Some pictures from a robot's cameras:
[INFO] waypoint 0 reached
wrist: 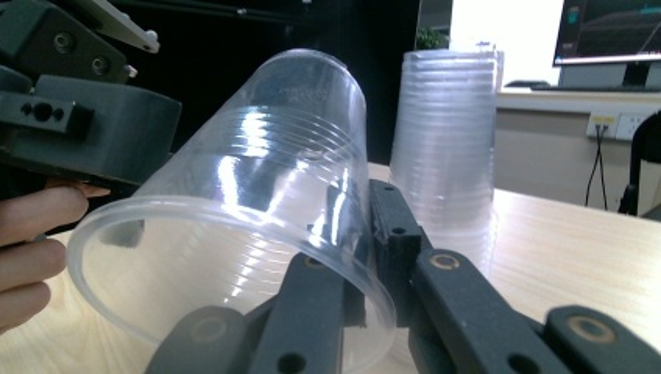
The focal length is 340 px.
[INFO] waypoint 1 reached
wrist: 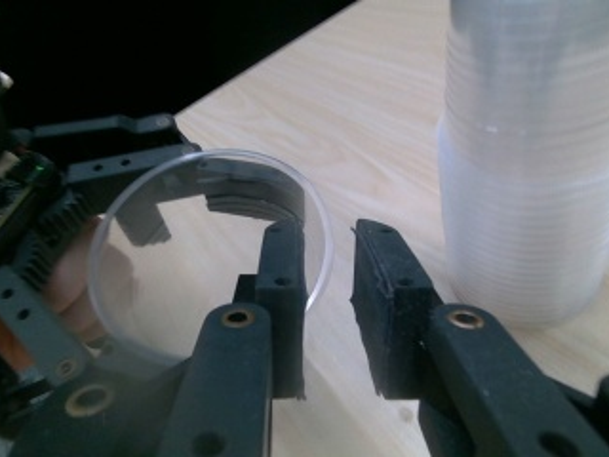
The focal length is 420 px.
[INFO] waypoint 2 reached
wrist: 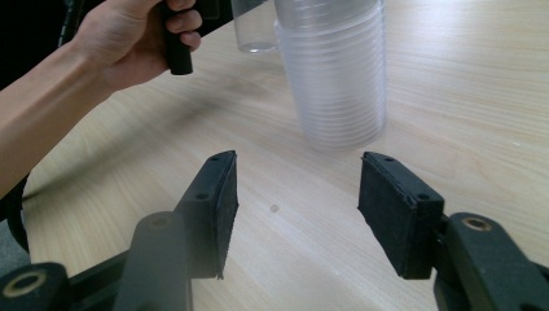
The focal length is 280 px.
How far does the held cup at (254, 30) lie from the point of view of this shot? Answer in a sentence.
I'd estimate 28.3 centimeters.

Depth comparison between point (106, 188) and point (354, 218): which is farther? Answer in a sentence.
Point (106, 188) sits farther back.

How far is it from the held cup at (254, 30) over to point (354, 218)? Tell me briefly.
Looks like 21.0 centimeters.

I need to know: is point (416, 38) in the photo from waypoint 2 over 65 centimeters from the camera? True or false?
false

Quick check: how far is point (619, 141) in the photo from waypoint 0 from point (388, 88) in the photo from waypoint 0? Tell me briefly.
roughly 86.9 centimeters

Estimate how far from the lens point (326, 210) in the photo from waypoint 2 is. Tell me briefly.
About 18.2 centimeters.

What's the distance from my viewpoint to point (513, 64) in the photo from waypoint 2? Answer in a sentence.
It's roughly 23.7 centimeters from the lens.

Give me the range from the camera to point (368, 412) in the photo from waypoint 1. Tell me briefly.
Maybe 19.6 centimeters.

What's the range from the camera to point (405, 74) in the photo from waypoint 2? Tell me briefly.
Approximately 26.8 centimeters.

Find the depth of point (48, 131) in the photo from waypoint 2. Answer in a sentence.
It's about 24.2 centimeters away.

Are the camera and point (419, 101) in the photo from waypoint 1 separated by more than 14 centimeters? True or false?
true

